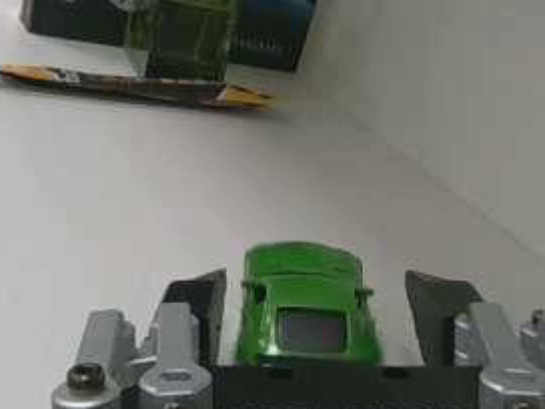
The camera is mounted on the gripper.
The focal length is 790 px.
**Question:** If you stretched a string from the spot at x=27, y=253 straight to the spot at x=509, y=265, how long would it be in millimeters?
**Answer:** Best guess: 196 mm.

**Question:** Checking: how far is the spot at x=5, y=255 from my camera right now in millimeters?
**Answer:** Looks like 254 mm.

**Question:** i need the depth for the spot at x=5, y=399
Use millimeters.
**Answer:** Close to 196 mm.

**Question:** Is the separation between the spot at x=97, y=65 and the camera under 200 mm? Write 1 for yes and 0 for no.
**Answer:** 0

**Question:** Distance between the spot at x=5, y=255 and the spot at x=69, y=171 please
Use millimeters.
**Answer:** Close to 74 mm.

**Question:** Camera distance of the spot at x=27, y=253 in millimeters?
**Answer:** Estimated at 258 mm.

